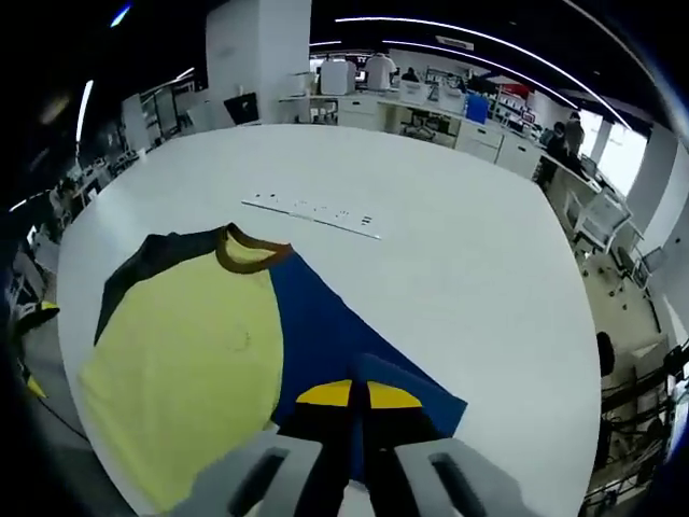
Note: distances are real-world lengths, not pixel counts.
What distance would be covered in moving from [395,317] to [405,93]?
6.906ft

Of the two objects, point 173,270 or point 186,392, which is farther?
point 173,270

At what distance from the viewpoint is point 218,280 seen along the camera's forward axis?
0.27 metres

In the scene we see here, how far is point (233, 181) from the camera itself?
0.47m

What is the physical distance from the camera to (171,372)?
0.19 meters

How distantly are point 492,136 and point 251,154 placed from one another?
1896mm

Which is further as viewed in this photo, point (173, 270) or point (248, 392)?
point (173, 270)

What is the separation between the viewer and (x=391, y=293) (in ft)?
0.92

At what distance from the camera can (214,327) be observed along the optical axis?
0.23m

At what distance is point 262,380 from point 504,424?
26.5 cm

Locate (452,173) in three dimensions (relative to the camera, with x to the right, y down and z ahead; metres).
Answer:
(0.264, -0.277, 0.533)

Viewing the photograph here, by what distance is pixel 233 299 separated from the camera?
0.843 ft

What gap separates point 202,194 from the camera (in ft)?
1.44

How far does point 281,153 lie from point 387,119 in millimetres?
2037

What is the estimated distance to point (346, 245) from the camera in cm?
33.2

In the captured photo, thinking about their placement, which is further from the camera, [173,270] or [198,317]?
[173,270]

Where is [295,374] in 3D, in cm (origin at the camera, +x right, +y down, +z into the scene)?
(-6.0, 9.8, 20.6)
